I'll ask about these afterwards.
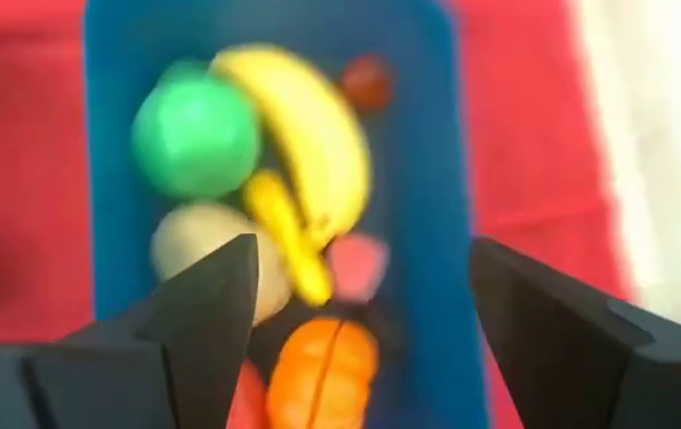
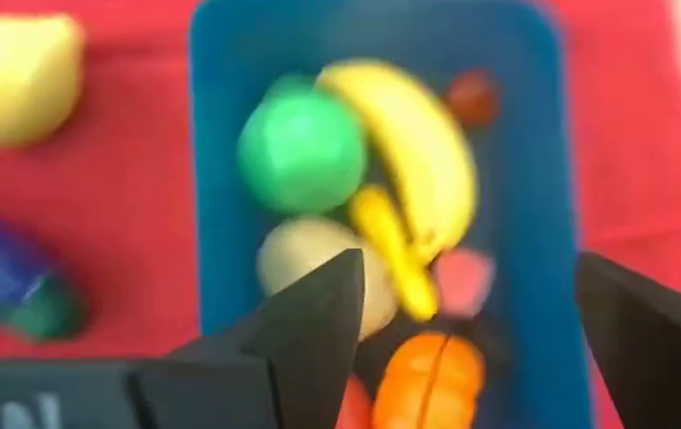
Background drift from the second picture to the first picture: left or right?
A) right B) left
B)
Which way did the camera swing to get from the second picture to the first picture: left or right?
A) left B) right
B)
